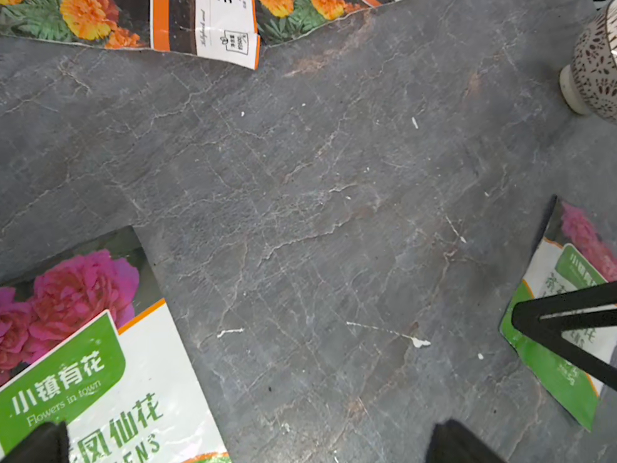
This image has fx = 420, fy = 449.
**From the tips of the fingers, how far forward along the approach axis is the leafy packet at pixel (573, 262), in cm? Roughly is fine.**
23

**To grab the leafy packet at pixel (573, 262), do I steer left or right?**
right

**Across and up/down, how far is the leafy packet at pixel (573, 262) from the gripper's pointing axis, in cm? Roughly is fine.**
right 28 and down 12

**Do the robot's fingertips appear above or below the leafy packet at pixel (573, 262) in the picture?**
below

